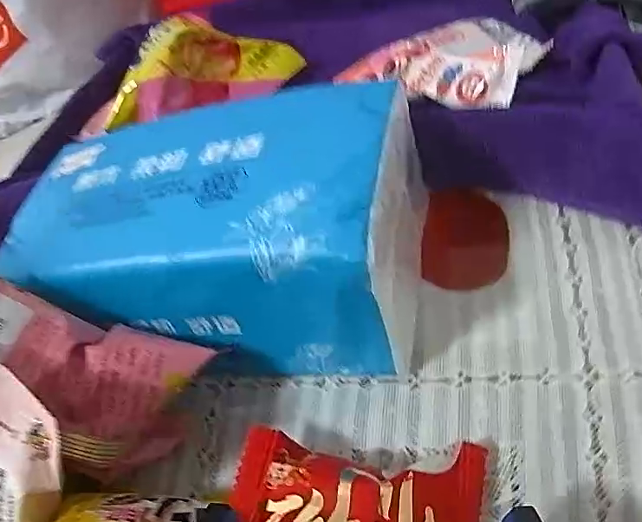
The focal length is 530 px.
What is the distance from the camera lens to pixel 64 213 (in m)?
0.18

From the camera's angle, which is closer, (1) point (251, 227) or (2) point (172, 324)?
(1) point (251, 227)

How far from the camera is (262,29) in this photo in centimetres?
37.6

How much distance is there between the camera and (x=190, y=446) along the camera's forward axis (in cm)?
16.8

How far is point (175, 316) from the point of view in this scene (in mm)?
162

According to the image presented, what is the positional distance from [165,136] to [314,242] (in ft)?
0.29

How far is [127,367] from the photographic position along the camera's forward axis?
150 mm

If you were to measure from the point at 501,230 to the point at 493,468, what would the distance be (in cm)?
9.3

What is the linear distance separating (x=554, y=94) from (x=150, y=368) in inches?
8.44

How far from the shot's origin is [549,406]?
143 millimetres

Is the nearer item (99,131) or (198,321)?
(198,321)

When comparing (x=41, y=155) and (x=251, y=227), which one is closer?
(x=251, y=227)

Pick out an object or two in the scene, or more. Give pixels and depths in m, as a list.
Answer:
- blue tissue pack (222, 231): 0.144 m

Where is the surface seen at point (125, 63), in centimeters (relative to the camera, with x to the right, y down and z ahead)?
(-15.1, -15.8, 37.6)

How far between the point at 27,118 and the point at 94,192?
1.180 ft

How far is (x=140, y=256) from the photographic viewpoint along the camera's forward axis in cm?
15.0

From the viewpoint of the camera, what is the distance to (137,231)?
157 millimetres

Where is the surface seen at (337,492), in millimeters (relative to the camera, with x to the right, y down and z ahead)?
(3, 55, 118)
